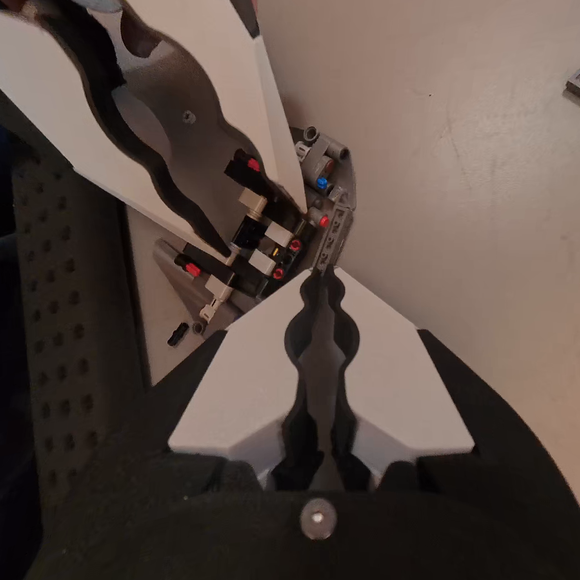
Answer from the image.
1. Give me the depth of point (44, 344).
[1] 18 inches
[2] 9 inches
2
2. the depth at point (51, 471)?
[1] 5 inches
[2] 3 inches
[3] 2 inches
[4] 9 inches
4
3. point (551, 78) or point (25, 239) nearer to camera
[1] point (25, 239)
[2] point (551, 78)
2
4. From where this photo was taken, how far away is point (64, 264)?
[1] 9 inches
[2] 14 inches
1
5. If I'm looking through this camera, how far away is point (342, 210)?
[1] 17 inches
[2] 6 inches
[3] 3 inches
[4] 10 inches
2
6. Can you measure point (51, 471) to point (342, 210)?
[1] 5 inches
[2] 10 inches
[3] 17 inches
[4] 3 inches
2
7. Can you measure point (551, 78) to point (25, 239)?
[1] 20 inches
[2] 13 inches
2
